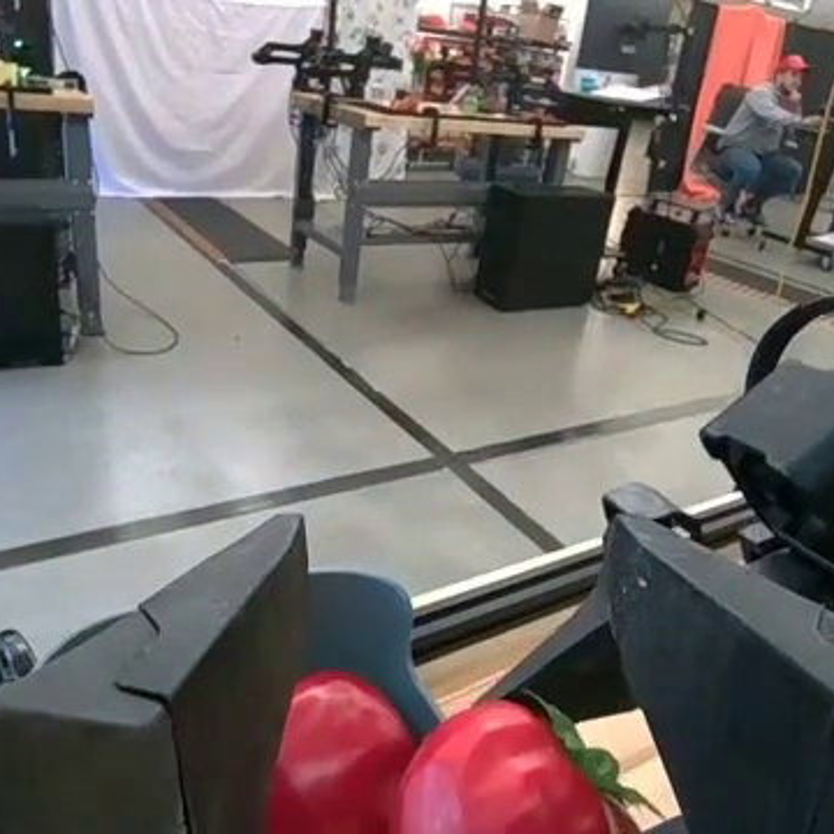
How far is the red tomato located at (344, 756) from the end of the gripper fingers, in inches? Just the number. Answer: 7.1
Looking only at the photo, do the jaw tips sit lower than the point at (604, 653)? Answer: no
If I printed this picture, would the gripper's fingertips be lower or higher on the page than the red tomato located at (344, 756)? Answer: higher
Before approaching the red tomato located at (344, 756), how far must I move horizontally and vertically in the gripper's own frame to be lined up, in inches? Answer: left: 1.2, down: 5.6
